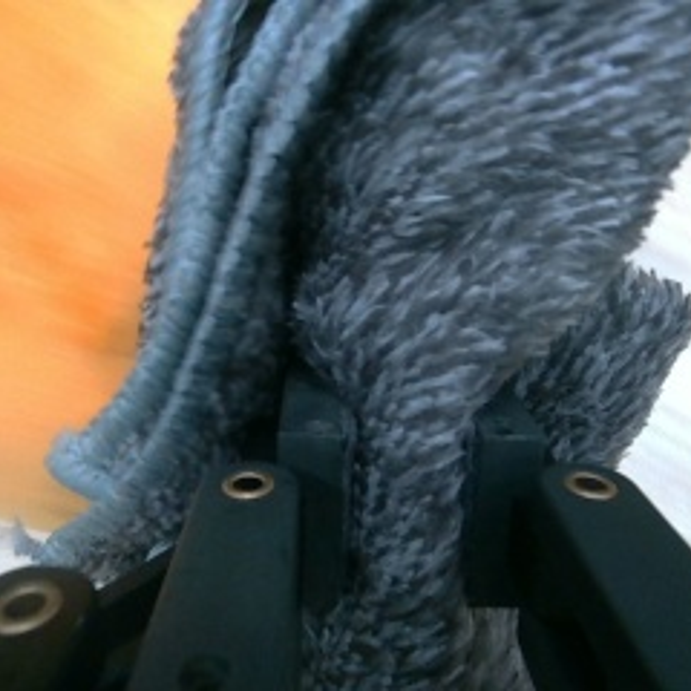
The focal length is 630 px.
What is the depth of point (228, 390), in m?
0.084
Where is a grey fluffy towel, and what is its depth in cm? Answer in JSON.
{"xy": [430, 151], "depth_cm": 7.0}
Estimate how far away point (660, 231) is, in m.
0.212
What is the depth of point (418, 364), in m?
0.074
